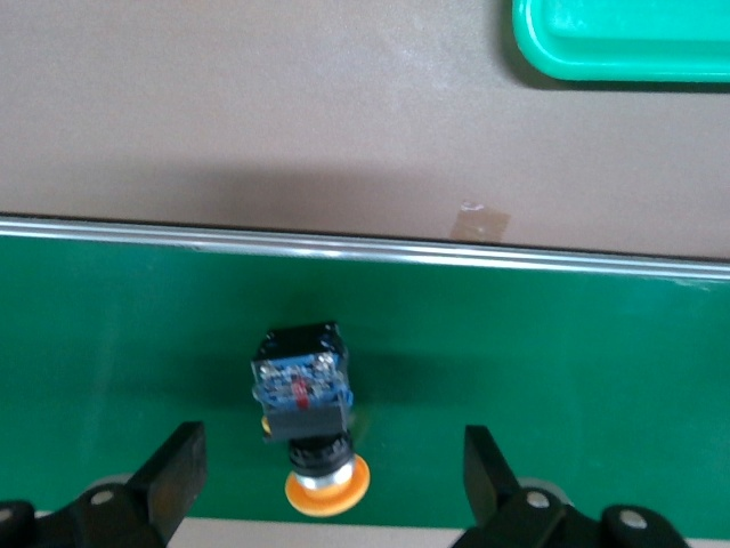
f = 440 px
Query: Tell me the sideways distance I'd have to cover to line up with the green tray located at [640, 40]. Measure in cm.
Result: Should be 14.7 centimeters to the right.
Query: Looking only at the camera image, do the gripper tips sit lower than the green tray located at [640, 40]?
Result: Yes.
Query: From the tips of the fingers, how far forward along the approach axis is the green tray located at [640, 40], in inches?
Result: It's 2.9 inches.
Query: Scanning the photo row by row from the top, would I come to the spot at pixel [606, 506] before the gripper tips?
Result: No.
